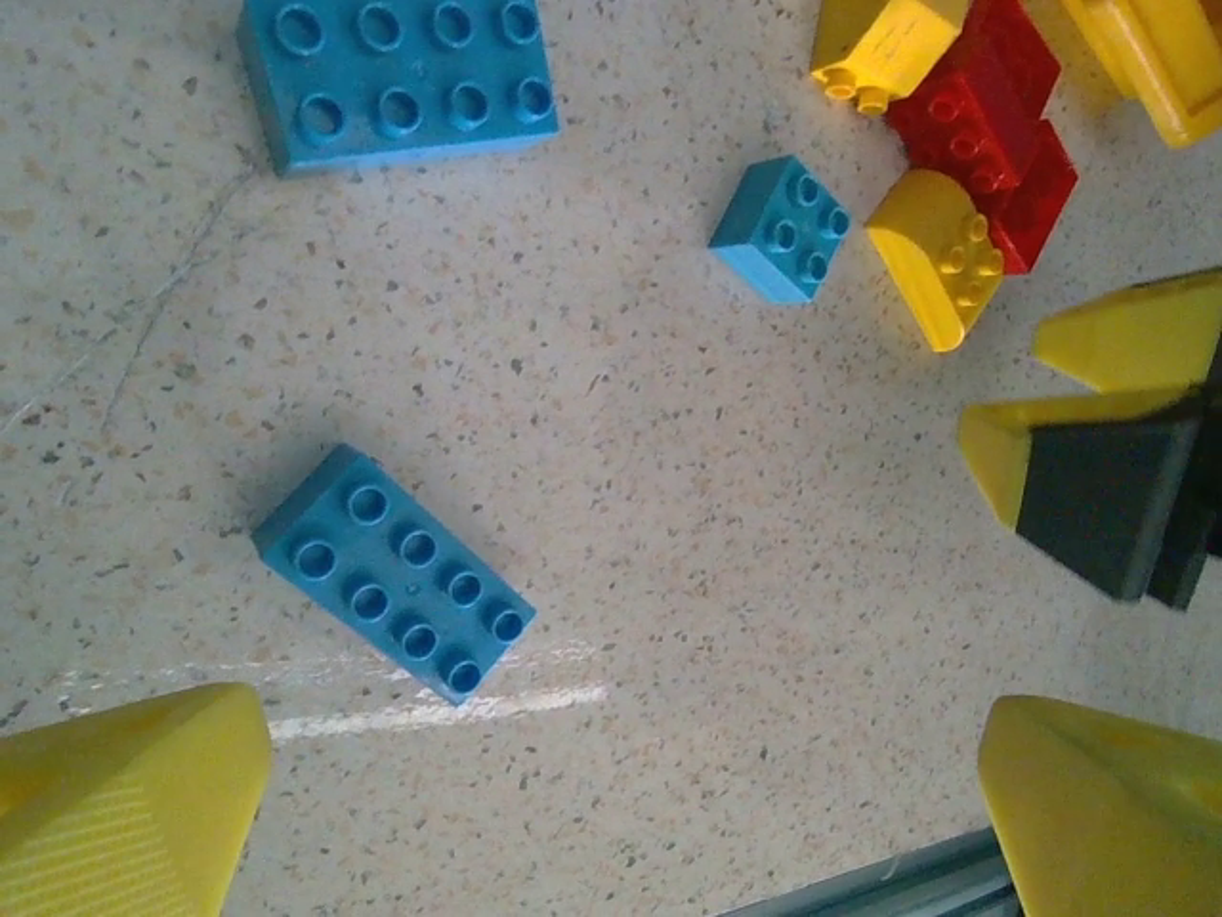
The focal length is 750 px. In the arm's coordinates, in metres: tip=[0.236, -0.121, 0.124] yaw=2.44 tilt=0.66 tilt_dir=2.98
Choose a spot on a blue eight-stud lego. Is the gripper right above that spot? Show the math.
Blue eight-stud lego: at (392, 574)
Spot straight below the gripper: (397, 554)
Offset right in the image ≈ 0.000 m
Offset up in the image ≈ -0.006 m
Image right, in the arm's axes = (cos(yaw), sin(yaw)) = (cos(2.44), sin(2.44)) = (-0.764, 0.645)
Image up, in the arm's axes = (-sin(yaw), cos(yaw)) = (-0.645, -0.764)
Move = offset right × image right + offset up × image up = 0.000 × (-0.764, 0.645) + (-0.006) × (-0.645, -0.764) = (0.004, 0.005) m
Goal = tip + move = (0.236, -0.121) + (0.004, 0.005) = (0.240, -0.116) m
Distance to move = √(0.004² + 0.005²) = 0.006 m
Lined up (within 0.02 m)? 0.006 < 0.02, so yes
